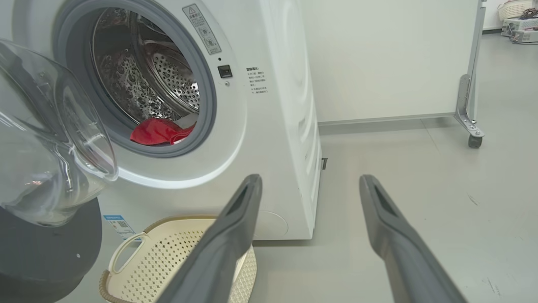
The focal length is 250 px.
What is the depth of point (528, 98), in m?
1.143
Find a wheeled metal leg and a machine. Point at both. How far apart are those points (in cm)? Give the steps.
Wheeled metal leg: pixel (469, 124), depth ≈ 93.5 cm
Machine: pixel (227, 49), depth ≈ 40.9 cm
Difference across the image ≈ 75.6 cm
Depth difference = 93.5 - 40.9 = 52.6 cm
Distance = sqrt(difference across the image^2 + depth difference^2) = sqrt(75.6^2 + 52.6^2) = 92.1 cm
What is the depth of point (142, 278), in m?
0.560
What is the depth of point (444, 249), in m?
0.580
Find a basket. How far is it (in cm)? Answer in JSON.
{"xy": [510, 9], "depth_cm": 217.6}
